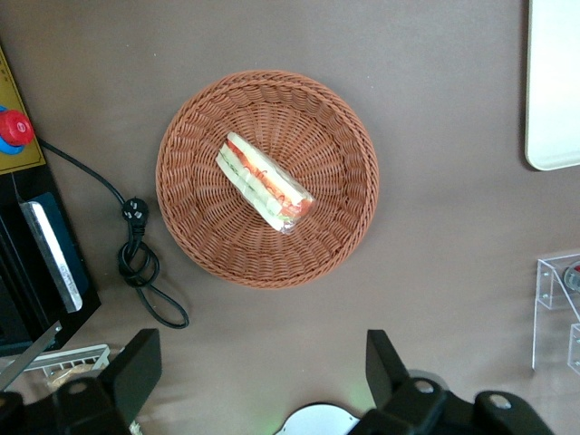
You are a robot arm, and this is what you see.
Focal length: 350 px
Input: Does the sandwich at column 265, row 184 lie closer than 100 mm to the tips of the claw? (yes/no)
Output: No.
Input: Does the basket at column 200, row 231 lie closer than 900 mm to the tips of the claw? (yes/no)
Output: Yes.
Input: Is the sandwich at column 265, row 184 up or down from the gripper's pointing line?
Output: Up.
